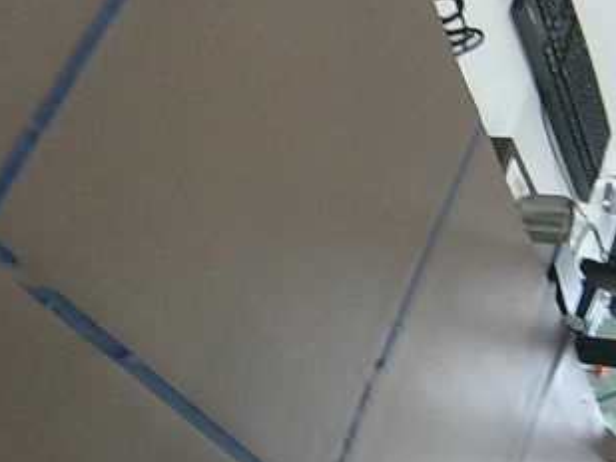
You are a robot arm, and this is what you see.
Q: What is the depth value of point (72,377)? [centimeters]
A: The depth is 49.9 centimeters.
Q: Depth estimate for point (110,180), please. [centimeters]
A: Close to 50.9 centimeters.
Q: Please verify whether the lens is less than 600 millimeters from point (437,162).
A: No.
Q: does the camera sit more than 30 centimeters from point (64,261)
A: Yes.
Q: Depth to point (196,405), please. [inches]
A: 23.3 inches.
